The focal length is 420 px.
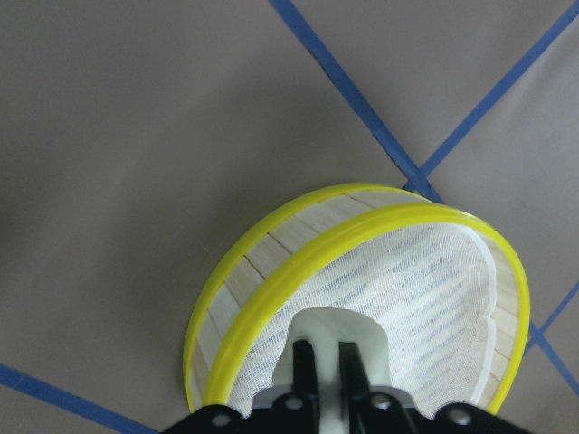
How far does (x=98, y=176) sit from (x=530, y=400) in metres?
0.460

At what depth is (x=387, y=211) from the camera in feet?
0.687

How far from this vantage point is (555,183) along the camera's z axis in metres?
0.345

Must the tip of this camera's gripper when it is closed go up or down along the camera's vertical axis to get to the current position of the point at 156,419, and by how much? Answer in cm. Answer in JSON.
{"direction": "down", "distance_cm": 6.6}

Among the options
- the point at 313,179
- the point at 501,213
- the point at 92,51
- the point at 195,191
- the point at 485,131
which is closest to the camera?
the point at 92,51

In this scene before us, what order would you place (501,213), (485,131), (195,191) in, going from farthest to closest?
(501,213), (485,131), (195,191)

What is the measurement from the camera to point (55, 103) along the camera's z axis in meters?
0.188

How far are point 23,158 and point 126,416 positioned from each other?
0.519 ft

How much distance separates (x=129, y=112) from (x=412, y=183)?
0.599ft

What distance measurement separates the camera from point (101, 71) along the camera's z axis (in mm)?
192

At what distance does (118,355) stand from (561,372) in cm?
44.2

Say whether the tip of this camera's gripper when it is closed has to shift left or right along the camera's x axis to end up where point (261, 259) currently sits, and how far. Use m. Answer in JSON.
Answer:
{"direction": "left", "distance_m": 0.029}

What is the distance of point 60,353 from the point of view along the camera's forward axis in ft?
0.724

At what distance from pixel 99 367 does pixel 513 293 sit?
259mm

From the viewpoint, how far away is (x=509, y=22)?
0.278 meters

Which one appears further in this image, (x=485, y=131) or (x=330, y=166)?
(x=485, y=131)

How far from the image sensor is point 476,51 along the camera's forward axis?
0.898 ft

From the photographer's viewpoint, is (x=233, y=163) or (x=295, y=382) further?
(x=233, y=163)

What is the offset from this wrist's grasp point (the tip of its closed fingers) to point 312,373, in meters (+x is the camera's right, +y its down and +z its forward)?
(-0.006, -0.009, -0.028)

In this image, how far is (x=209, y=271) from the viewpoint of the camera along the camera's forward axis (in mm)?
243

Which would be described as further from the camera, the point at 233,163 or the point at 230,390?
the point at 233,163

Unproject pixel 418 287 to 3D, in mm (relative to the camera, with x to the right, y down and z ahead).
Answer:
(81, 47, 272)

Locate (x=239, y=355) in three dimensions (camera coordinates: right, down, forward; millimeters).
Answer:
(-24, 63, 188)

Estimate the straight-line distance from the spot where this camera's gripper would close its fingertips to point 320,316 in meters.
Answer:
0.020

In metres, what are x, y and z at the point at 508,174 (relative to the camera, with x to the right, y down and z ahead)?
(0.164, -0.032, 0.319)

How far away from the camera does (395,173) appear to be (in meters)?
0.276

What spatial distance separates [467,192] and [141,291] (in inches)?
9.14
